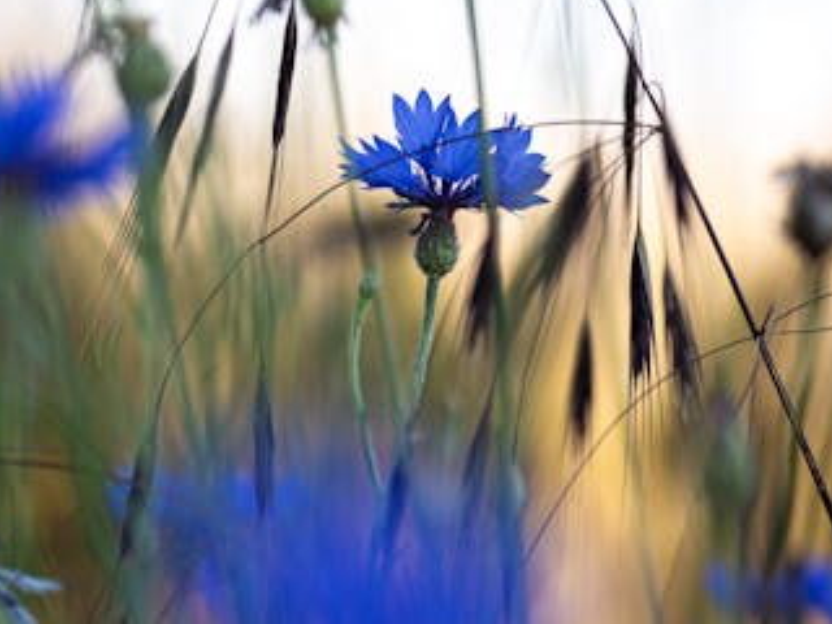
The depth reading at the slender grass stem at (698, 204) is 0.460 meters.
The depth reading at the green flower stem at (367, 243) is 0.531 meters.
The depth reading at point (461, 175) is 0.508 meters.
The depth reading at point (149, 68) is 0.608 meters.
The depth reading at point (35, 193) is 0.622 meters.
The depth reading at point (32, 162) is 0.633 meters.
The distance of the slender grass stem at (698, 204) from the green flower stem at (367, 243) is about 0.087 meters.
